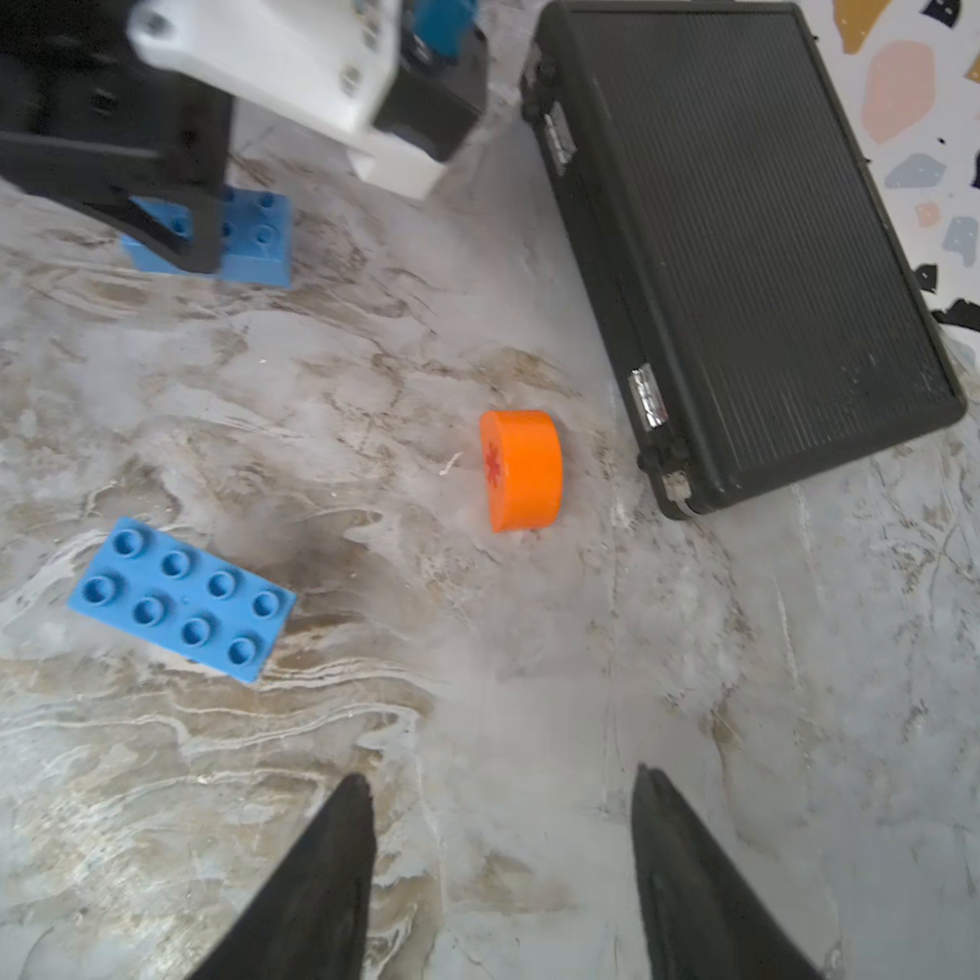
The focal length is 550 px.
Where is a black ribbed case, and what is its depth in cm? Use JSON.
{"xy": [747, 253], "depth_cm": 32.4}
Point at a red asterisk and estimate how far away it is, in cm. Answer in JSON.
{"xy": [495, 468], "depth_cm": 29.5}
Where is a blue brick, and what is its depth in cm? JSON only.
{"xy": [181, 597], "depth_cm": 18.9}
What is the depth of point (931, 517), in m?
0.415
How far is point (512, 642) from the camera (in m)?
0.298
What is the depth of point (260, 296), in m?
0.297
